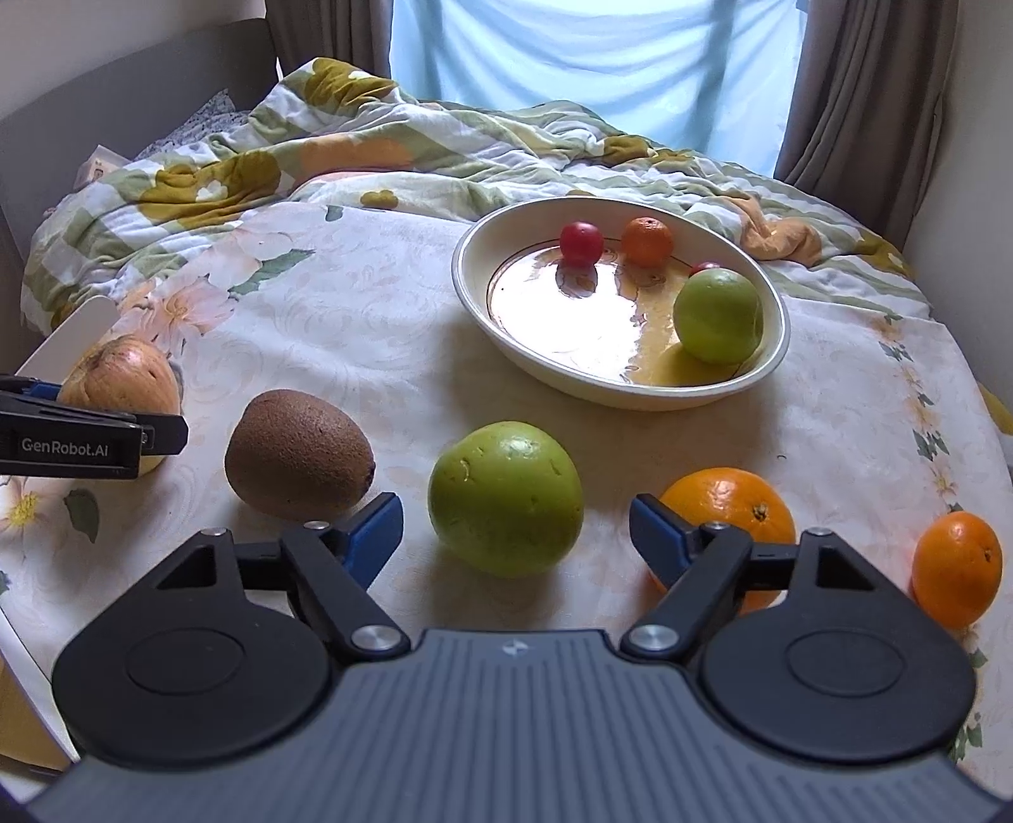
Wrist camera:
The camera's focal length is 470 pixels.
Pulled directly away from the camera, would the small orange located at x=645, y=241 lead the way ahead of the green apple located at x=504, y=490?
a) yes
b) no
a) yes
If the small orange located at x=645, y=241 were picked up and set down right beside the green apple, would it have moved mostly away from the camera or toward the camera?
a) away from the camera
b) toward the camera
b) toward the camera
